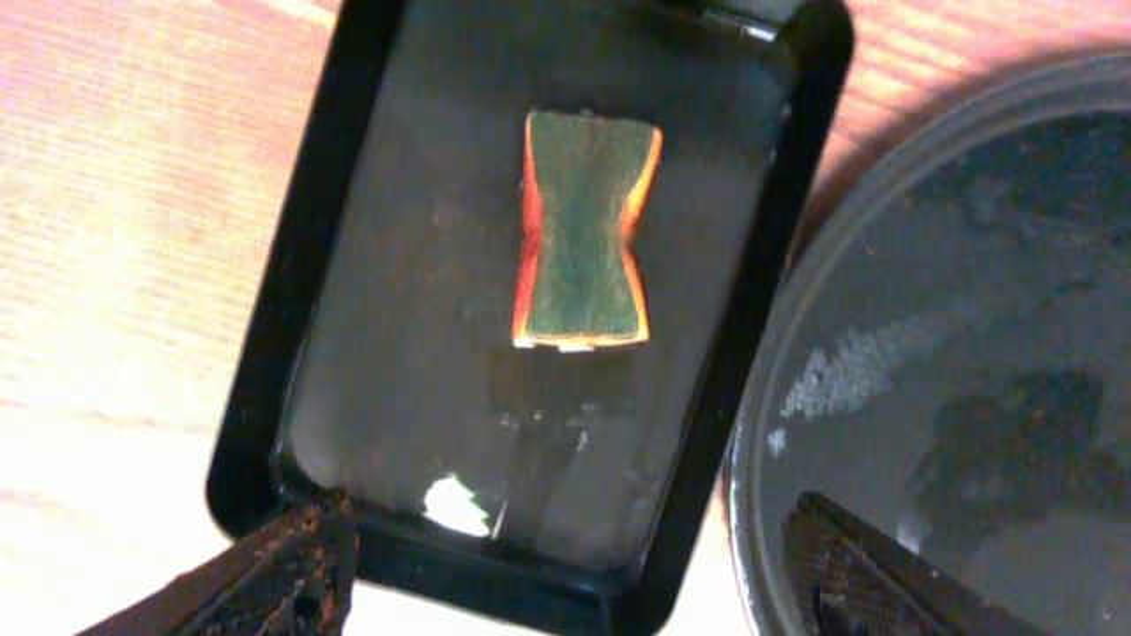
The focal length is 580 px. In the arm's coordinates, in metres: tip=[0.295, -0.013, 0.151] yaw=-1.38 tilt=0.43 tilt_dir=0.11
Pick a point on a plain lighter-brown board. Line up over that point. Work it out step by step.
Plain lighter-brown board: at (159, 89)
Going straight down, the gripper lands at: (553, 385)
Offset right in the picture ≈ -0.177 m
Offset up in the picture ≈ 0.130 m
Picture right, in the arm's axes = (cos(yaw), sin(yaw)) = (cos(-1.38), sin(-1.38)) = (0.190, -0.982)
Picture up, in the arm's axes = (-sin(yaw), cos(yaw)) = (0.982, 0.190)
Move = offset right × picture right + offset up × picture up = -0.177 × (0.190, -0.982) + 0.130 × (0.982, 0.190) = (0.094, 0.199) m
Target = tip + move = (0.295, -0.013) + (0.094, 0.199) = (0.389, 0.186) m
Distance to move = √(0.094² + 0.199²) = 0.220 m
Lined up before the move (within 0.02 m)? 0.220 ≥ 0.02, so no
